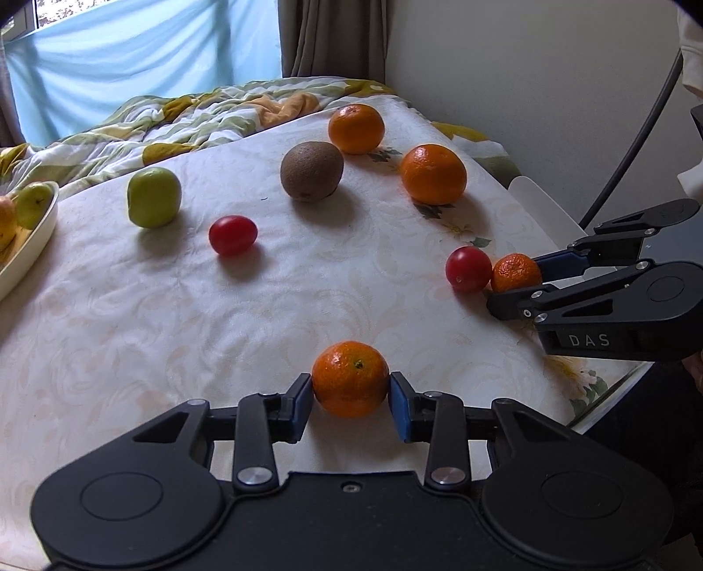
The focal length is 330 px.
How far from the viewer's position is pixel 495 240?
0.24m

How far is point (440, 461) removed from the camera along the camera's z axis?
6.7 centimetres

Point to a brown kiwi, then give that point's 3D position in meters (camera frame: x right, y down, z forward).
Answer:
(312, 170), at (-0.030, -0.103, 0.232)

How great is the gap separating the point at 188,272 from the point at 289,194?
0.10 meters

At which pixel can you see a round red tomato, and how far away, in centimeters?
(468, 269), 19.4 centimeters

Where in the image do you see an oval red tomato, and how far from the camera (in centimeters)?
[232,235], 20.5 centimeters

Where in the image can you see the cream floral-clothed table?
(132, 316)

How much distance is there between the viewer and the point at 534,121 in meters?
0.63

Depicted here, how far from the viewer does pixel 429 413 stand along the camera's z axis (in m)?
0.10

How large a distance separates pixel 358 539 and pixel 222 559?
23 mm

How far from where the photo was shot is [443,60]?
812 millimetres

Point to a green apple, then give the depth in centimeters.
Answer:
[154, 202], 21.2 centimeters

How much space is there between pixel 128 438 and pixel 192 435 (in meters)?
0.02

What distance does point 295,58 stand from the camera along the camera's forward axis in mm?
1087

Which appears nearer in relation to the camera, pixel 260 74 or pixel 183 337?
pixel 183 337

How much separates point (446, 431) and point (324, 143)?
0.792 ft

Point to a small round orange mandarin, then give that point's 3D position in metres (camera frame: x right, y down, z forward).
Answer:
(350,379), at (-0.001, 0.030, 0.134)

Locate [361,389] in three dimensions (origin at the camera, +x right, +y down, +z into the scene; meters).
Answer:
(0.004, 0.034, 0.134)

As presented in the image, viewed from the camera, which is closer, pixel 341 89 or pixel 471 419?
pixel 471 419

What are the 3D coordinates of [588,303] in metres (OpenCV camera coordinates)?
(0.099, -0.001, 0.112)

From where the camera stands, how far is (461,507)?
5.2 centimetres

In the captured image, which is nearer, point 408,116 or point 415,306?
point 415,306

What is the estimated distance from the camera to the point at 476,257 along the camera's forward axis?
19.6 centimetres
